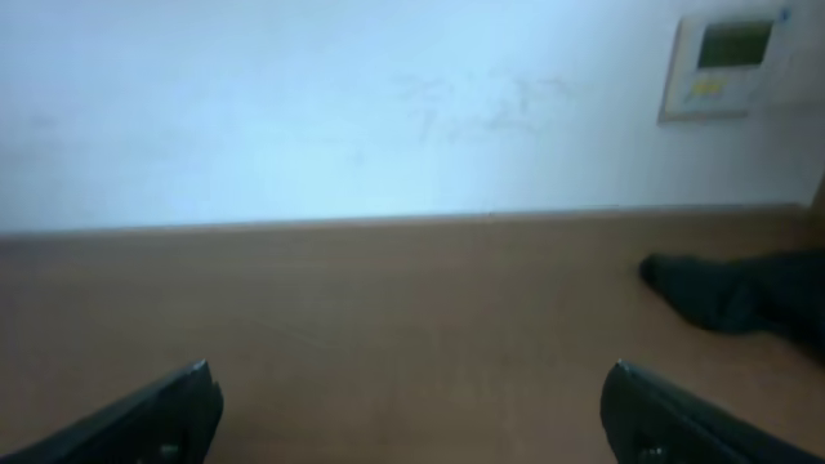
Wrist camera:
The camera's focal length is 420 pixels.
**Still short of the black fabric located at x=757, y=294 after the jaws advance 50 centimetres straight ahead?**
nope

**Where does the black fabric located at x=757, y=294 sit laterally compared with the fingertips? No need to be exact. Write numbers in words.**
right: thirty-one centimetres

